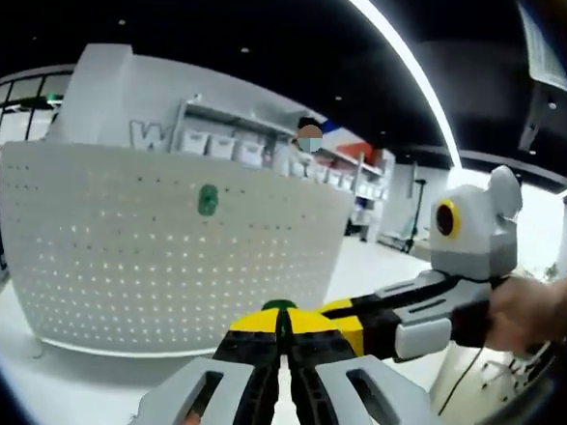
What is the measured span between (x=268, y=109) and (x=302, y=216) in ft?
9.799

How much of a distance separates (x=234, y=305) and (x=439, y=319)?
341mm

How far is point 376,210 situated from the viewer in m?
4.307

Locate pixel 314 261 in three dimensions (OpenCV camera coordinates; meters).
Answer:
(0.068, 0.106, 0.437)

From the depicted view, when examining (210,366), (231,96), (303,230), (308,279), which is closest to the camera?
(210,366)

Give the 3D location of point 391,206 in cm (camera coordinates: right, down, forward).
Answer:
(264.9, -15.4, 454.5)

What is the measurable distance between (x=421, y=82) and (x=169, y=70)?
307.6 centimetres

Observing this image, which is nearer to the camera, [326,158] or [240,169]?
[240,169]

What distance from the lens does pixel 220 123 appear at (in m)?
2.465

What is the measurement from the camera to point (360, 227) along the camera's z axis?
426.5cm

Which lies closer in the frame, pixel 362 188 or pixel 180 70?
pixel 180 70

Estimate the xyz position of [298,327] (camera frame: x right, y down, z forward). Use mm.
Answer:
(7, 51, 81)

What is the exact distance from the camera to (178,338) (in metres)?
0.292

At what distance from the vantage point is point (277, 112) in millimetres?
3002

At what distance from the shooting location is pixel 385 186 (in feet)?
14.761

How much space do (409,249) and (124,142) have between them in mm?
3460

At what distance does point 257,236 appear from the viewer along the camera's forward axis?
1.121ft

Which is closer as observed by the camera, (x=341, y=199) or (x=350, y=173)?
(x=341, y=199)

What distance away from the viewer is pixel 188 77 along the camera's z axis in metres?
2.082

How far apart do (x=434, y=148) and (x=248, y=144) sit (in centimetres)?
429.0

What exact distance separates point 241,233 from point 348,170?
383.2 centimetres

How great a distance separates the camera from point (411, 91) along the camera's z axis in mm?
2228

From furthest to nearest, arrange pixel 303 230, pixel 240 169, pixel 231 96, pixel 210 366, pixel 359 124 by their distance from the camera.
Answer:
pixel 359 124 > pixel 231 96 > pixel 303 230 > pixel 240 169 > pixel 210 366
